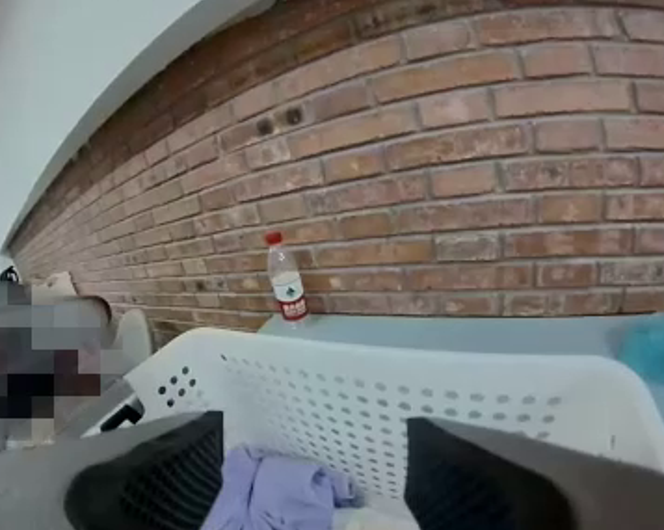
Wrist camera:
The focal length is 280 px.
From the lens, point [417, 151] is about 0.46 metres away.
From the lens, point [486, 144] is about 0.41 metres away.
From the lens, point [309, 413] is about 0.23 metres away.
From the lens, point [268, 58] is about 0.48 metres away.
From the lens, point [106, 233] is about 0.95 metres away.
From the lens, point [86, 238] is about 1.06 metres away.
